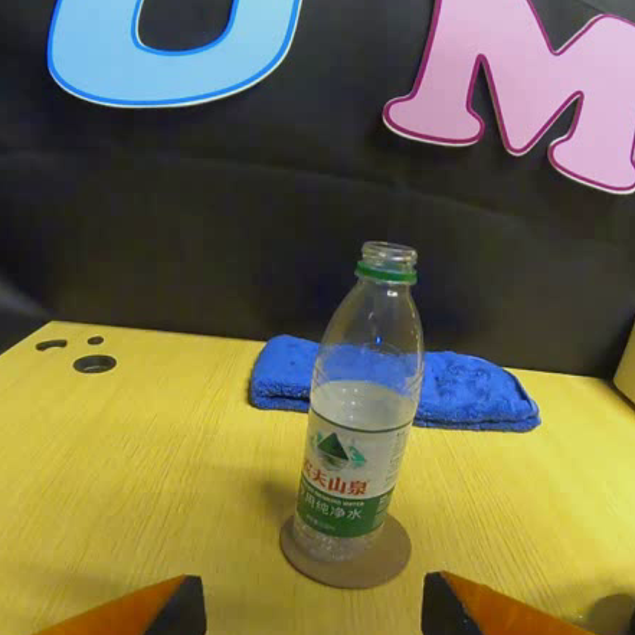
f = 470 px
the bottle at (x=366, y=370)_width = 57 millimeters.
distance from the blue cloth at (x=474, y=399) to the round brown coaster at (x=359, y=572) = 303 millimeters.
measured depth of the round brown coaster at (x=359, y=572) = 293 millimeters.
